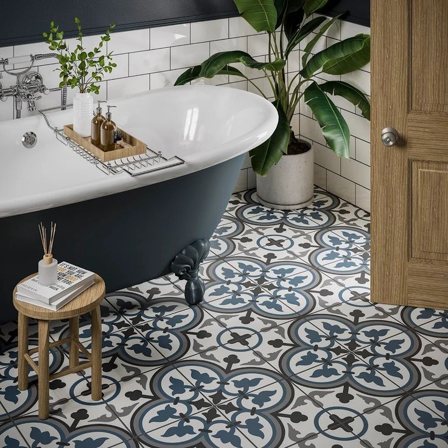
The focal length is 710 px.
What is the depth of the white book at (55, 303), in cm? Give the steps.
Endpoints: (15, 296), (93, 284)
True size ≈ 29.5 cm
Size in pixels = √((93 − 15)² + (296 − 284)²) = 79 px
Distance = focal length × true size / size in pixels = 710 × 29.5 / 79 = 265.1 cm
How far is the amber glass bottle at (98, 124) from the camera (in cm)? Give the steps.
Endpoints: (100, 101), (93, 144)
True size ≈ 21.4 cm
Size in pixels = √((100 − 93)² + (144 − 101)²) = 44 px
Distance = focal length × true size / size in pixels = 710 × 21.4 / 44 = 345.3 cm
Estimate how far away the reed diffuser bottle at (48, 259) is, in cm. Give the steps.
Endpoints: (51, 223), (50, 285)
True size ≈ 23.6 cm
Size in pixels = √((51 − 50)² + (285 − 223)²) = 62 px
Distance = focal length × true size / size in pixels = 710 × 23.6 / 62 = 270.3 cm
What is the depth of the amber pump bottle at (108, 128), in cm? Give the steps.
Endpoints: (108, 105), (108, 151)
True size ≈ 22.4 cm
Size in pixels = 151 − 105 = 46 px
Distance = focal length × true size / size in pixels = 710 × 22.4 / 46 = 345.7 cm
